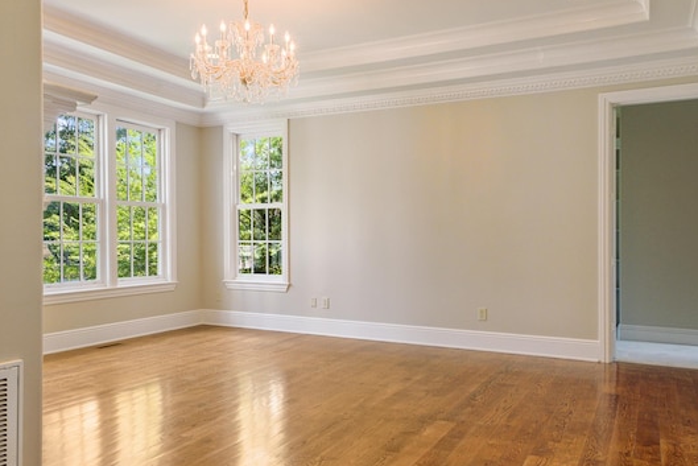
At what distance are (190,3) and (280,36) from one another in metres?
0.95

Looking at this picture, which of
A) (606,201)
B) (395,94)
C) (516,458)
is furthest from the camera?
(395,94)

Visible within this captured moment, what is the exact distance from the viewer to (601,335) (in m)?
5.17

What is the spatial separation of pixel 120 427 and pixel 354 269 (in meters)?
3.40

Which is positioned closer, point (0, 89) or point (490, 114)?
point (0, 89)

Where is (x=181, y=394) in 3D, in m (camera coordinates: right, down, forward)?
(-1.24, 1.19, 4.15)

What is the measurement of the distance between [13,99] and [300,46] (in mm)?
4296

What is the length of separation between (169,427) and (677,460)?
2855 millimetres

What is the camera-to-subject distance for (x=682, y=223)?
6.16 m

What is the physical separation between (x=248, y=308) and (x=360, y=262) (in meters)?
1.71

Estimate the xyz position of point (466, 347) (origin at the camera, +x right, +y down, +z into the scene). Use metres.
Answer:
(1.20, 1.18, 5.76)

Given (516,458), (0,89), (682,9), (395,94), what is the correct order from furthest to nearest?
(395,94) → (682,9) → (516,458) → (0,89)

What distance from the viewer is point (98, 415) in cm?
366

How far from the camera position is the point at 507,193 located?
558 centimetres

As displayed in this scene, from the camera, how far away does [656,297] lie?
6.30m

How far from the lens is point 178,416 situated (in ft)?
11.9

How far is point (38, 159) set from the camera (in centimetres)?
146

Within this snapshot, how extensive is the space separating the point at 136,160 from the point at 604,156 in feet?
16.6

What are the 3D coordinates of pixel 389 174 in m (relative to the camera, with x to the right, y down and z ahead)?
(0.45, -0.64, 6.16)

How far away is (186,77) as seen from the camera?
6036 millimetres

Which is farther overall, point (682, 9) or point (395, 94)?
point (395, 94)

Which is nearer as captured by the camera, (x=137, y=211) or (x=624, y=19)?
(x=624, y=19)

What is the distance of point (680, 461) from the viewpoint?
9.58 feet
